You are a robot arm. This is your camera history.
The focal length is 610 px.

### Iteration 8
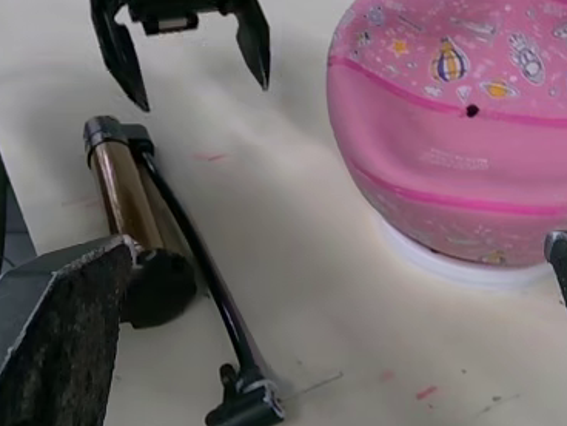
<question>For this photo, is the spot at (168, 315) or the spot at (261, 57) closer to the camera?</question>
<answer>The spot at (168, 315)</answer>
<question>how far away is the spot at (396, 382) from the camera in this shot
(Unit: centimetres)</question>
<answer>Approx. 26.4 cm</answer>
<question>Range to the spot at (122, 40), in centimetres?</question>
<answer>Approx. 35.3 cm</answer>

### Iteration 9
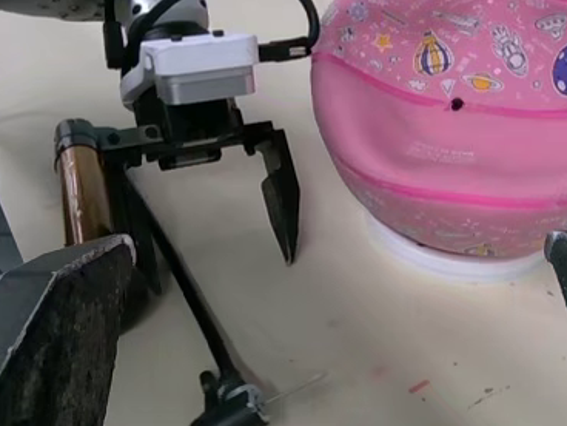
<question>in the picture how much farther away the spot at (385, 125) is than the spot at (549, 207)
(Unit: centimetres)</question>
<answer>Approx. 4.5 cm</answer>
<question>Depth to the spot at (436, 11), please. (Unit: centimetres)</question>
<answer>Approx. 29.3 cm</answer>
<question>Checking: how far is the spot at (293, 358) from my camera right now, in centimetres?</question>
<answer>Approx. 27.3 cm</answer>

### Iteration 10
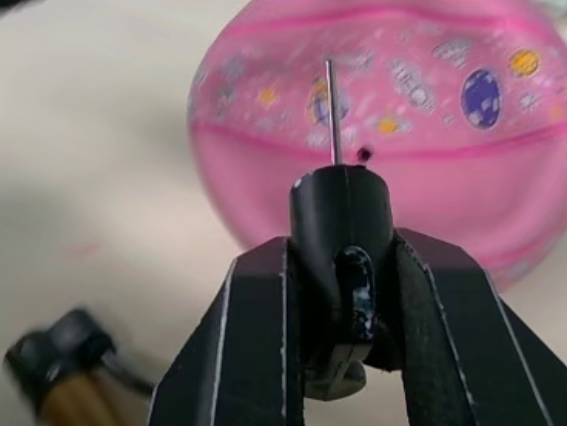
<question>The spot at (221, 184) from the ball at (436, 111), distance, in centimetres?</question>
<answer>Approx. 9.2 cm</answer>
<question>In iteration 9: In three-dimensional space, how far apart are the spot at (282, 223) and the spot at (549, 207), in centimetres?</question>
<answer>Approx. 13.6 cm</answer>
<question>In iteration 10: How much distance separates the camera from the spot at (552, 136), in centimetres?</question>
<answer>Approx. 20.9 cm</answer>

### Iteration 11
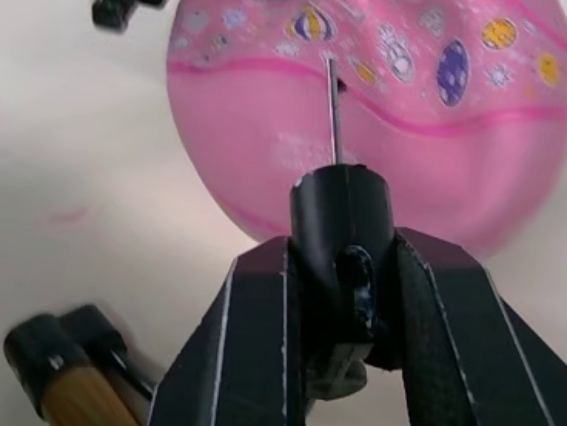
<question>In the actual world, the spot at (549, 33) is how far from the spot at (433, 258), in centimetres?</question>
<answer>Approx. 15.7 cm</answer>
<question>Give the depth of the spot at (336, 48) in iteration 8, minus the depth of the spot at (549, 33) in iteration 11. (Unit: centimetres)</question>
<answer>10.6 cm</answer>
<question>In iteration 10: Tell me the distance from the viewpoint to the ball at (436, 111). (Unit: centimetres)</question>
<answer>Approx. 23.9 cm</answer>
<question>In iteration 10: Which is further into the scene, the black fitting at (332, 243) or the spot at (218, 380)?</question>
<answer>The black fitting at (332, 243)</answer>
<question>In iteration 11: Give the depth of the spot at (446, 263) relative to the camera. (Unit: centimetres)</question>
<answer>Approx. 7.8 cm</answer>
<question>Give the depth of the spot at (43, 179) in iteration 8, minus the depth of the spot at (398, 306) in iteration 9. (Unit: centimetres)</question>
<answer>9.2 cm</answer>
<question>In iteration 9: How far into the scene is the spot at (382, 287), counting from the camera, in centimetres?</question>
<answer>Approx. 30.6 cm</answer>
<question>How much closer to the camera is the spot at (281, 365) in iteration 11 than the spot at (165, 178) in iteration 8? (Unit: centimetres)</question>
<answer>32.0 cm</answer>
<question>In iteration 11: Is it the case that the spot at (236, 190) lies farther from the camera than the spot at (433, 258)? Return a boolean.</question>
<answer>True</answer>
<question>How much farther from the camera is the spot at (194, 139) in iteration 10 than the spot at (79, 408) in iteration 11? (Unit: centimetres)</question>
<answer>4.0 cm</answer>
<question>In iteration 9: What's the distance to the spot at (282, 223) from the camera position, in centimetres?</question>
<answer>Approx. 32.8 cm</answer>
